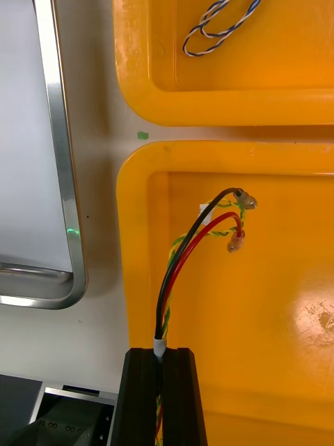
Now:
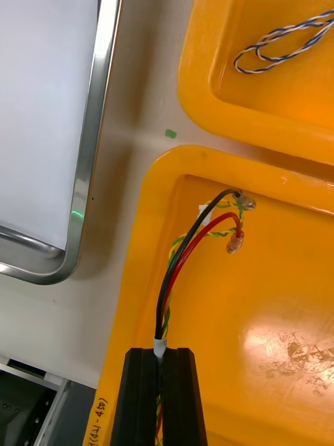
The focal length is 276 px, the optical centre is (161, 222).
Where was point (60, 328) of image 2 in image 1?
[93, 346]
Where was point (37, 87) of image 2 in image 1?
[9, 126]
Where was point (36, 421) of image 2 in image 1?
[101, 437]
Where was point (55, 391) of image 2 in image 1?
[112, 406]
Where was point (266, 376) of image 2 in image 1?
[304, 353]
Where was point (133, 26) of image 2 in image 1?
[79, 43]
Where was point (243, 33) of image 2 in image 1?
[184, 18]
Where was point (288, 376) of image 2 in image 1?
[327, 348]
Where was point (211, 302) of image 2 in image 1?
[228, 290]
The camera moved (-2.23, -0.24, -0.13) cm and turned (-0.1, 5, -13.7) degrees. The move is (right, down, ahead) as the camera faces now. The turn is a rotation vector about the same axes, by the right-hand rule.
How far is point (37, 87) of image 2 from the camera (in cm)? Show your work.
Same point in image 1: (9, 126)
Lens distortion: small
Without the rotation = (9, 126) rotated by (0.1, -5, 13.7) degrees = (5, 83)
Parallax in x = 5 - 37 = -32 px
Pixels from centre = 5 - 161 = -156 px
Depth = (focal length · move right - pixels from centre · move ahead) / parallax = (276 · (-2.23) - (-156) · (-0.13)) / (-32) = (-615.48 - 20.28) / (-32) = -635.76 / (-32) = 19.9 cm
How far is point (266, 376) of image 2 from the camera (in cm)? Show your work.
Same point in image 1: (304, 353)
Lens distortion: small
Without the rotation = (304, 353) rotated by (0.1, -5, 13.7) degrees = (242, 374)
Parallax in x = 242 - 266 = -24 px
Pixels from centre = 242 - 161 = 81 px
Depth = (focal length · move right - pixels from centre · move ahead) / parallax = (276 · (-2.23) - 81 · (-0.13)) / (-24) = (-615.48 - (-10.53)) / (-24) = -604.95 / (-24) = 25.2 cm
